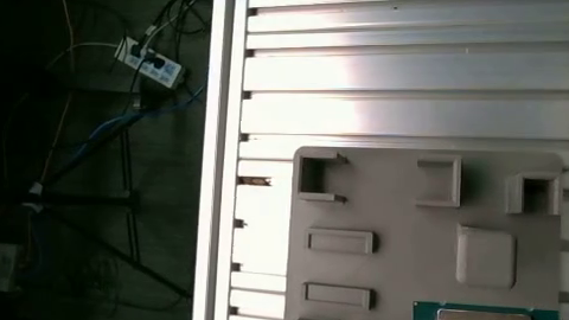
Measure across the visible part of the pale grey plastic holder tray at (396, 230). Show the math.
Real span ≈ 20.2 cm
Opposite edges: (288, 267), (558, 275)
Span in the image = √((558 − 288)² + (275 − 267)²) = 270 px
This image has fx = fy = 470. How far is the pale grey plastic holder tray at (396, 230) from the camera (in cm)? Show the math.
Distance from the camera = focal length × real span / span in the image = 470 × 20.2 / 270 = 35.2 cm
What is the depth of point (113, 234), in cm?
123.9
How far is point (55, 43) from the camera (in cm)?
132.3
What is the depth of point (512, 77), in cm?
36.0
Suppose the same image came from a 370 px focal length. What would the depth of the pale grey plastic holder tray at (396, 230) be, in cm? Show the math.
Distance from the camera = focal length × real span / span in the image = 370 × 20.2 / 270 = 27.7 cm
